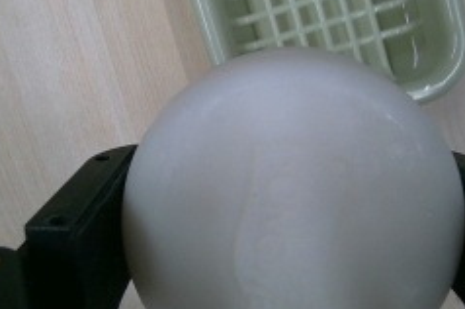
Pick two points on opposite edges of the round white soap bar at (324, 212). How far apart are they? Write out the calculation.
True size ≈ 6.1 cm
Edges: (124, 212), (462, 212)
Size in the image = 462 − 124 = 338 px
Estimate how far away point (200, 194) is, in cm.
7.2
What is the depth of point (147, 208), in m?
0.075
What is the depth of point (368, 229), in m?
0.070
